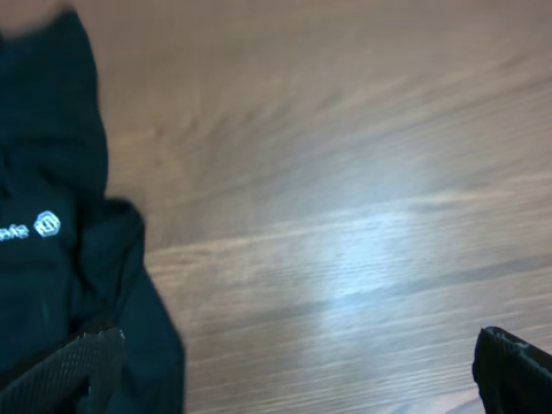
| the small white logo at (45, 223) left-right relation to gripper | left |
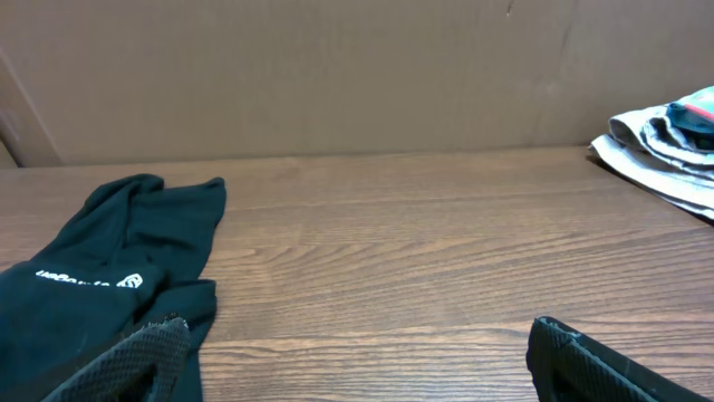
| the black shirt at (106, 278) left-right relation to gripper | left |
